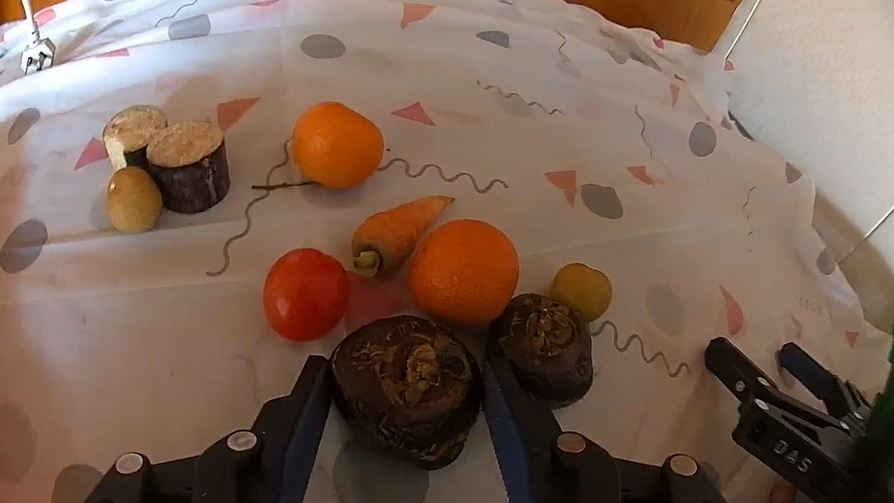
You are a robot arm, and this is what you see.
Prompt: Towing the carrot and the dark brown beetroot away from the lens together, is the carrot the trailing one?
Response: no

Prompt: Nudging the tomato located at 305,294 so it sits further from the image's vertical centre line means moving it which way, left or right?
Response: left

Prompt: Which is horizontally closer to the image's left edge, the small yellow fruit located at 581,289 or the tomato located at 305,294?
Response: the tomato

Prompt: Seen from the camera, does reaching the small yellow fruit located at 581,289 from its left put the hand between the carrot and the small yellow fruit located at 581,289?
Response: yes

